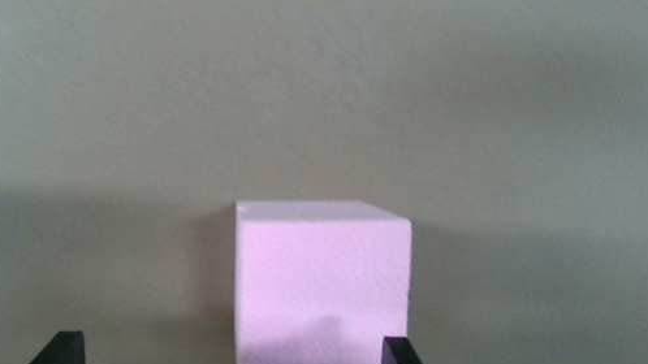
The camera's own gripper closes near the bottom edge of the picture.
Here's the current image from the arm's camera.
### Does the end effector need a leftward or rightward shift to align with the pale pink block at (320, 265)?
right

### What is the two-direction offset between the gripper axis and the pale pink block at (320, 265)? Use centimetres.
right by 2.9 cm and up by 3.0 cm

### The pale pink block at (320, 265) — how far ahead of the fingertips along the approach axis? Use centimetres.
0.7 cm

